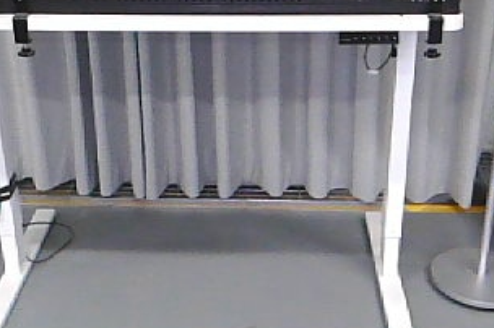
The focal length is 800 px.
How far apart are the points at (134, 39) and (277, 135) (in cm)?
53.5
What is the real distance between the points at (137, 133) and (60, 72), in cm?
31.5
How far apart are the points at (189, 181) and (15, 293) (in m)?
0.67
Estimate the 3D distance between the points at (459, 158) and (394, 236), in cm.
49.0
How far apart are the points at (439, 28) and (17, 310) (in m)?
1.33
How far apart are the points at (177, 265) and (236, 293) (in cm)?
21.4
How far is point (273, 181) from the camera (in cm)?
258.7
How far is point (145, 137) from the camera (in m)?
2.51
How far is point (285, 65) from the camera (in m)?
2.49
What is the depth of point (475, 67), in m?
2.38
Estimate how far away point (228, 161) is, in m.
2.57
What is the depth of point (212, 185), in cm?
265.3
